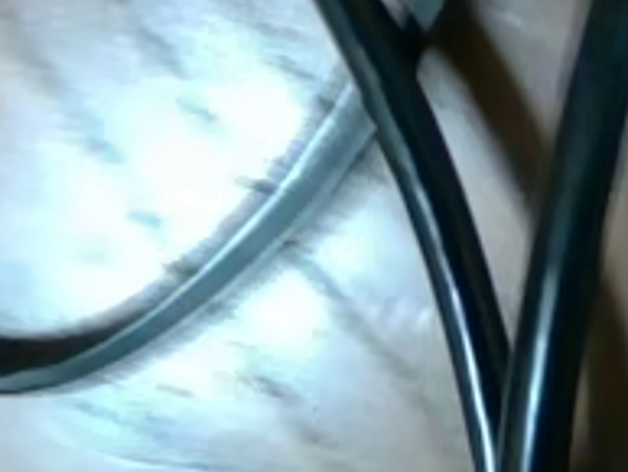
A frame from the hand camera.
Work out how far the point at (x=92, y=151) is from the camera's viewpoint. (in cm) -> ~9.9 centimeters
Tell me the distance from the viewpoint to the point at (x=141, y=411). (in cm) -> ~10.4 centimeters
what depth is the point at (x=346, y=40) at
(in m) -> ~0.082 meters
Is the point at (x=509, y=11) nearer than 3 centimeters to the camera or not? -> nope
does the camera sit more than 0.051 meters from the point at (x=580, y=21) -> yep
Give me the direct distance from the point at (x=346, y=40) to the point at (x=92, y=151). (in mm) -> ~28 millimeters
